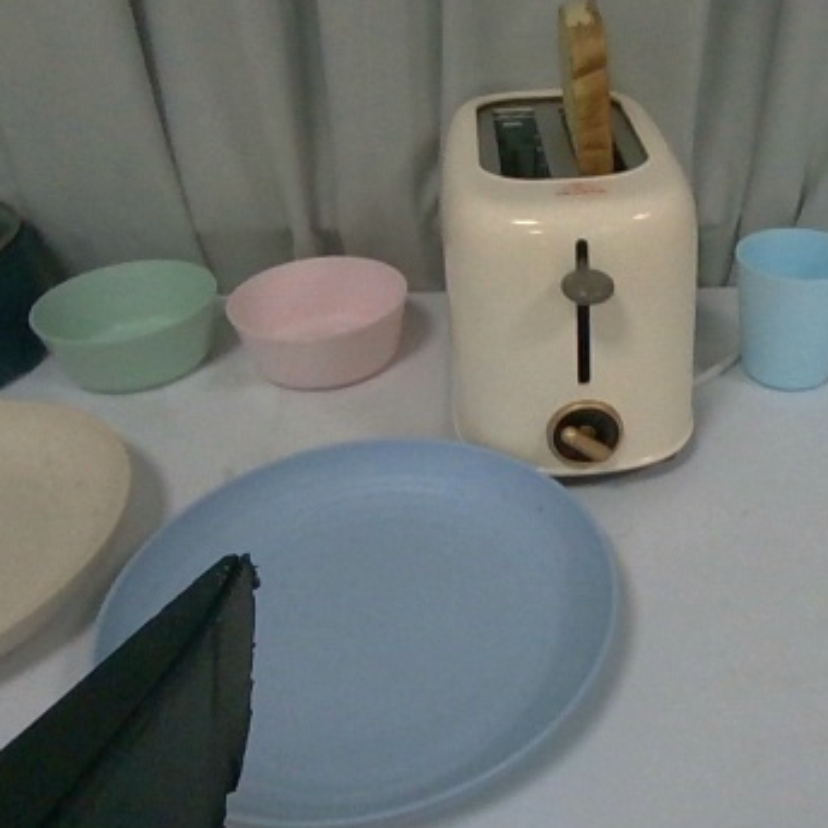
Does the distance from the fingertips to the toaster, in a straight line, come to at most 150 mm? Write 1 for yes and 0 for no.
0
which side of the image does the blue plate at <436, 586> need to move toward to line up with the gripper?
right
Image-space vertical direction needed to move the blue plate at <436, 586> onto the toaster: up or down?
up
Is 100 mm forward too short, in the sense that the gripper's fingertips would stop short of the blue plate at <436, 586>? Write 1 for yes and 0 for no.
1
